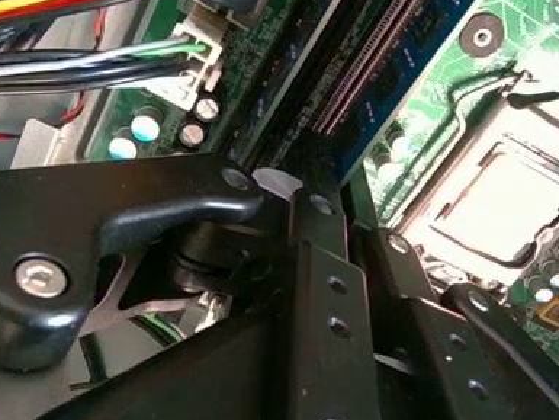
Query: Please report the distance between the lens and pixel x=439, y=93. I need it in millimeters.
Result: 163 millimeters
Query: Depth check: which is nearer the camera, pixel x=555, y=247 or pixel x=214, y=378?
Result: Pixel x=214, y=378
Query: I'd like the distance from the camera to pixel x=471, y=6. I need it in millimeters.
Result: 130 millimeters
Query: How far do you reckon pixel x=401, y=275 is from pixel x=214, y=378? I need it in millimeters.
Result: 53 millimeters
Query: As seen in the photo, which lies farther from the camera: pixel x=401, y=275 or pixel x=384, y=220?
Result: Pixel x=384, y=220
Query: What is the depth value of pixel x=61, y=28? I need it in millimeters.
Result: 167 millimeters
